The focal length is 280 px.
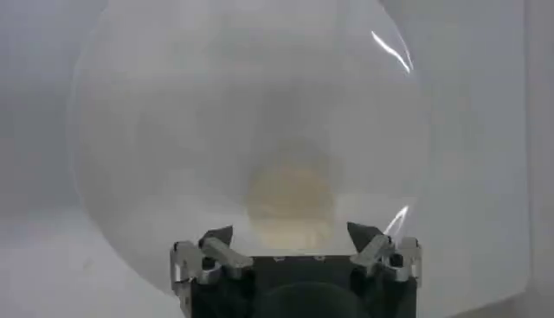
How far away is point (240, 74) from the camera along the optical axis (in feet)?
0.805

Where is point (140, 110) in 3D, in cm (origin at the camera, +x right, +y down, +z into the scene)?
(-10.9, -4.2, 22.2)

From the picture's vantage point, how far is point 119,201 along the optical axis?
0.218 meters

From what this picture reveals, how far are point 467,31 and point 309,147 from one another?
238 millimetres

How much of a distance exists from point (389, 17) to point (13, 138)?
0.328m

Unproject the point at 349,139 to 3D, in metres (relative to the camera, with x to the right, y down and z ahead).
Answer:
(0.069, -0.023, 0.278)

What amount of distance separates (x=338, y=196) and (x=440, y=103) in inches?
6.38

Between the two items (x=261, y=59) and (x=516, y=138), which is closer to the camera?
(x=261, y=59)

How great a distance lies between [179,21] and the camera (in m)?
0.224

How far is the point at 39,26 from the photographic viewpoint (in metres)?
0.208

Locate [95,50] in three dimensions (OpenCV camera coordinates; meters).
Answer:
(-0.134, -0.082, 0.203)

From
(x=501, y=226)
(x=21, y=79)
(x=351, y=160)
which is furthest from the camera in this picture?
(x=501, y=226)

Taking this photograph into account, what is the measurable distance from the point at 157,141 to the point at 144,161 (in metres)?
0.019

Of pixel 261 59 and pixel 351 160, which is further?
pixel 351 160

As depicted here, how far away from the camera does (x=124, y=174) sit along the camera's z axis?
220mm

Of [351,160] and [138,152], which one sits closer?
[138,152]

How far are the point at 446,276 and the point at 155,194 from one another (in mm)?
329

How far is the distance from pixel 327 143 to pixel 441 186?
0.499 feet

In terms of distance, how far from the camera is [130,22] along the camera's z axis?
8.27 inches

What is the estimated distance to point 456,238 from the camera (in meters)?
0.329

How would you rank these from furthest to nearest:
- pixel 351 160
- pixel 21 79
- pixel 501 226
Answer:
pixel 501 226, pixel 351 160, pixel 21 79

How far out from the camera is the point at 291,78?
25.9 cm

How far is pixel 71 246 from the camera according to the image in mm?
219
